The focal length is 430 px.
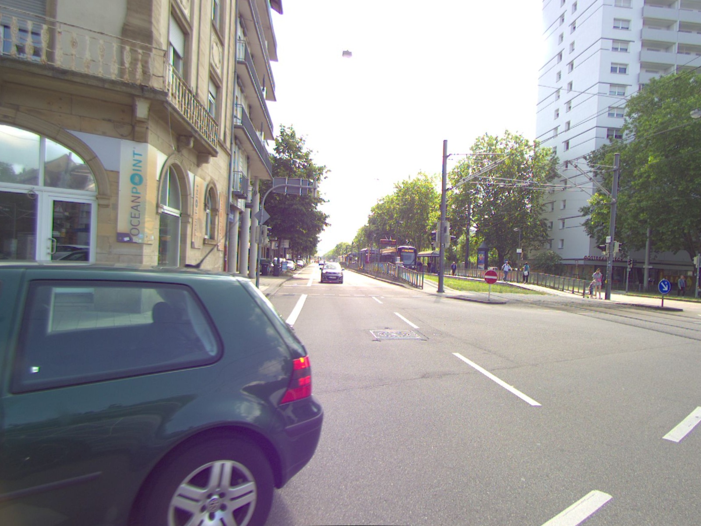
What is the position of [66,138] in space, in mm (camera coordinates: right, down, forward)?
(-6015, -2532, 9319)

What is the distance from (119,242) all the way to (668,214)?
44.7 m

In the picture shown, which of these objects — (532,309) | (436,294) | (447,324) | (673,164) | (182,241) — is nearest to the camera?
(447,324)

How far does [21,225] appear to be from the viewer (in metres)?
13.2

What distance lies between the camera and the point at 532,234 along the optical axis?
61921 mm

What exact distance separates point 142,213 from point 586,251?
2296 inches

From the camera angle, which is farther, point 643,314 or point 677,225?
point 677,225

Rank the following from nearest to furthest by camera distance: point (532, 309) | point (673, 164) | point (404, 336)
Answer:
point (404, 336), point (532, 309), point (673, 164)

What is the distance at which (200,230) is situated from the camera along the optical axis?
15.1 m

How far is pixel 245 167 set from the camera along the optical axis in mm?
26951

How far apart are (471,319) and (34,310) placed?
35.4 ft

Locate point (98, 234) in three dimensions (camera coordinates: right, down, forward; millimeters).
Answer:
(-5558, -595, 9676)

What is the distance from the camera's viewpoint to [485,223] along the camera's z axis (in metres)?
63.5

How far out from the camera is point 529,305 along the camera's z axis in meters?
15.9

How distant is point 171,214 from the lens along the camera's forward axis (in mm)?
13181

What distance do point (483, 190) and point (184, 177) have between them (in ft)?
184

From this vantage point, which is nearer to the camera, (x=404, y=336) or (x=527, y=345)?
(x=527, y=345)

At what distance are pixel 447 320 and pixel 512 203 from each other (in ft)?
183

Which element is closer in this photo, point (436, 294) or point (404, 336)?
point (404, 336)

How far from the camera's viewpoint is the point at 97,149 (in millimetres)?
9554

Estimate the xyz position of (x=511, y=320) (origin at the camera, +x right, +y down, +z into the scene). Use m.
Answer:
(4.41, 1.51, 11.62)

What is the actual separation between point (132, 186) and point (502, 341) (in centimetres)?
871

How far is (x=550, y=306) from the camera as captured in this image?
1556 centimetres
